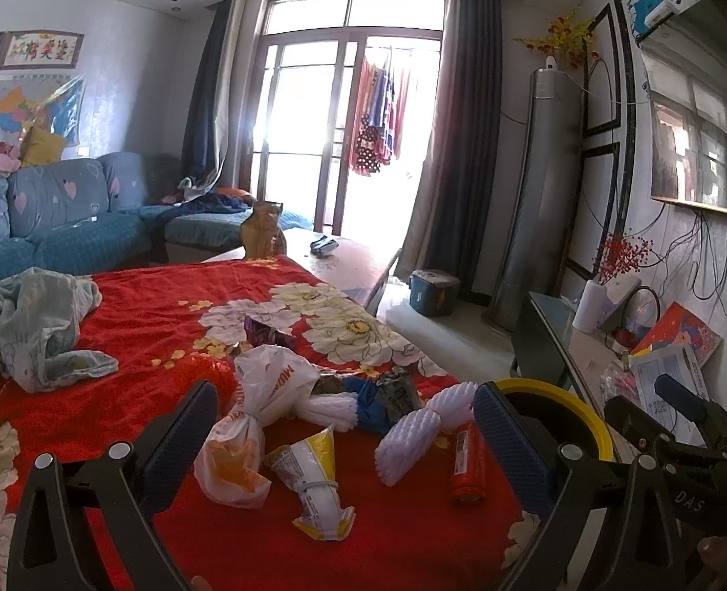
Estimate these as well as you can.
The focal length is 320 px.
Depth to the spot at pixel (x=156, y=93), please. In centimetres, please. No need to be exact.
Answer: 230 centimeters.
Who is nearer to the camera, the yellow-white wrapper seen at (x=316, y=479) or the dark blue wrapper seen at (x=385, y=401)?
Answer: The yellow-white wrapper.
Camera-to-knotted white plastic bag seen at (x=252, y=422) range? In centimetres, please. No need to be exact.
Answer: 23 centimeters.
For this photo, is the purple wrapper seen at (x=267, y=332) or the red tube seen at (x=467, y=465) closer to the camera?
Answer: The red tube.
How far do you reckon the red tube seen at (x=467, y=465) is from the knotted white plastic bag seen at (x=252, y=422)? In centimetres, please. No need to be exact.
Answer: 19 centimeters.
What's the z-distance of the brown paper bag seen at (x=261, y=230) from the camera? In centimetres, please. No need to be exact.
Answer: 113 centimeters.
